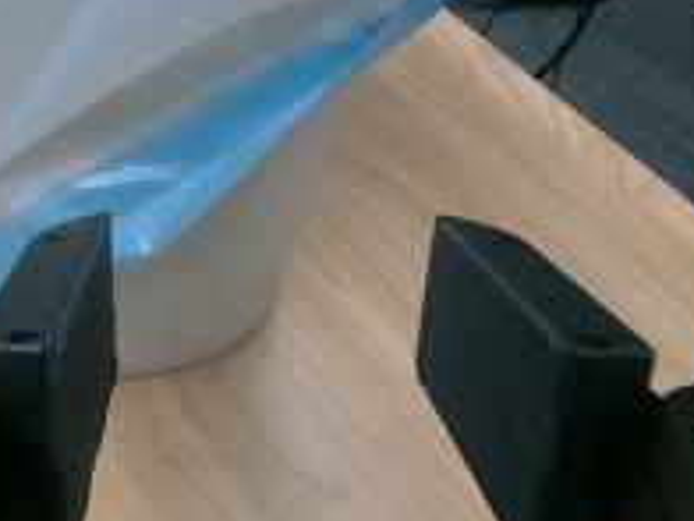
What's the 3D distance point (x=253, y=295) to point (x=79, y=310)? (in metres)
Answer:
0.207 m
camera to point (x=79, y=310) distance pls
(in metres)
Answer:
0.079 m
How far is point (x=277, y=363) from point (x=132, y=419)? (in metres)
Answer:
0.063 m
If I'm looking through this camera, how far away is point (x=277, y=363)? (in metres)
Answer:
0.311 m
Where along the depth axis is point (x=253, y=295), counting from the camera? (in metres)
Answer:
0.285 m
Does point (x=678, y=260) sit beyond the 0.7 m mark from the camera? Write 1 for yes and 0 for no.
Answer:
0
Point (x=132, y=419) is how far from the camera? (in metres)
Answer:
0.281 m
From where this photo was taken, how far away is point (x=593, y=115)? (in metres)
Answer:
1.470 m
